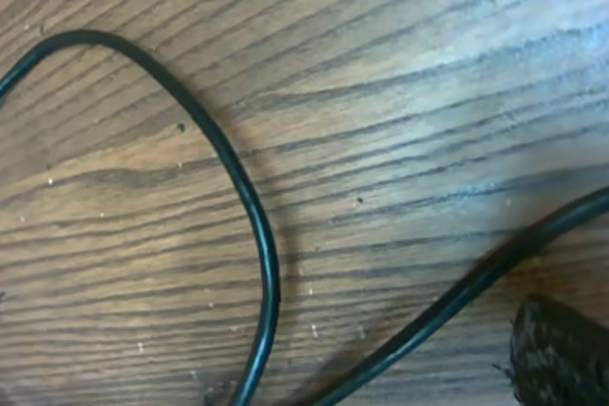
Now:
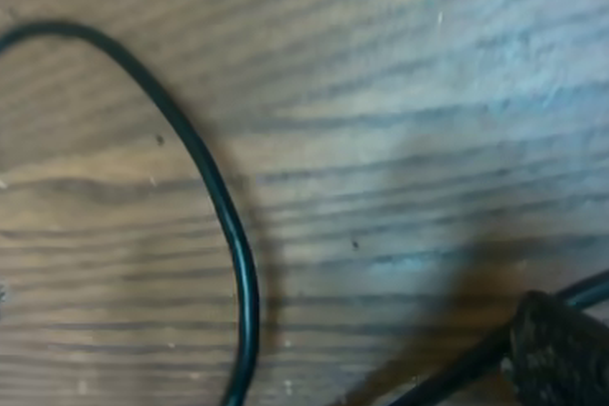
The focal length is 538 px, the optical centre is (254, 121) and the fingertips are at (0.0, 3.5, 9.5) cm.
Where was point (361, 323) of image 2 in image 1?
[372, 267]
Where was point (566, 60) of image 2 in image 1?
[532, 14]
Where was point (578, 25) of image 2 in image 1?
out of view
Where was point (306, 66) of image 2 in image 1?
[301, 46]
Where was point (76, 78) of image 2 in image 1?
[103, 80]
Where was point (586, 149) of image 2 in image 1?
[555, 93]
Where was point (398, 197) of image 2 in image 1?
[394, 153]
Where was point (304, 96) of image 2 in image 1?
[302, 73]
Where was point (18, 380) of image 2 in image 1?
[86, 347]
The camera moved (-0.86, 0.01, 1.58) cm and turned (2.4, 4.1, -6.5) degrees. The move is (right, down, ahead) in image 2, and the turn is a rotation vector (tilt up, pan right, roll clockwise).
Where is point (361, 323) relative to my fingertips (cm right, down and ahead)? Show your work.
Same point in image 1: (372, 267)
Lens distortion: small
Corrected for the turn = (372, 267) rotated by (-2.4, -4.1, 6.5) degrees = (315, 300)
Shift in x = 315 - 361 = -46 px
Pixels from centre = 315 - 254 = 61 px
Depth = (focal length * move right - pixels from centre * move ahead) / shift = (538 * (-0.86) - 61 * 1.58) / (-46) = (-462.68 - 96.38) / (-46) = -559.06 / (-46) = 12.2 cm
Right of the camera = (x - centre x) * depth / focal length = (361 - 254) * 12.2 / 538 = 2.4 cm
Down from the camera = (y - centre y) * depth / focal length = (323 - 121) * 12.2 / 538 = 4.6 cm
Offset = (right, down, depth) - fingertips = (2.4, 4.6, 12.2) - (0.0, 3.5, 9.5) = (2.4, 1.1, 2.7) cm
Between the fingers? no
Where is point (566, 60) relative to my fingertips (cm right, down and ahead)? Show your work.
Same point in image 1: (532, 14)
Lens distortion: small
Corrected for the turn = (532, 14) rotated by (-2.4, -4.1, 6.5) degrees = (492, 69)
Shift in x = 492 - 566 = -74 px
Pixels from centre = 492 - 254 = 238 px
Depth = (focal length * move right - pixels from centre * move ahead) / shift = (538 * (-0.86) - 238 * 1.58) / (-74) = (-462.68 - 376.04) / (-74) = -838.72 / (-74) = 11.3 cm
Right of the camera = (x - centre x) * depth / focal length = (566 - 254) * 11.3 / 538 = 6.6 cm
Down from the camera = (y - centre y) * depth / focal length = (60 - 121) * 11.3 / 538 = -1.3 cm
Offset = (right, down, depth) - fingertips = (6.6, -1.3, 11.3) - (0.0, 3.5, 9.5) = (6.6, -4.8, 1.8) cm
Between the fingers? no
